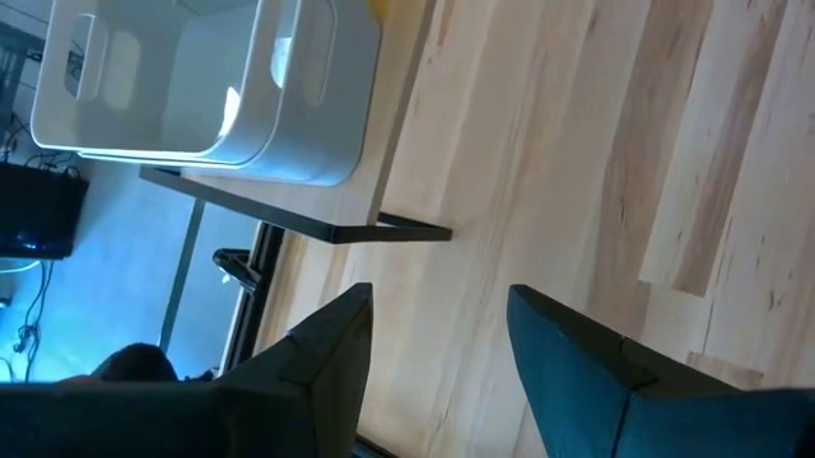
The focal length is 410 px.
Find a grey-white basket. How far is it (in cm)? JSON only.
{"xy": [218, 88], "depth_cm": 32.2}
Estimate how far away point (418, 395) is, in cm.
38.7
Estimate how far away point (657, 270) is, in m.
0.312
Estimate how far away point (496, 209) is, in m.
0.375
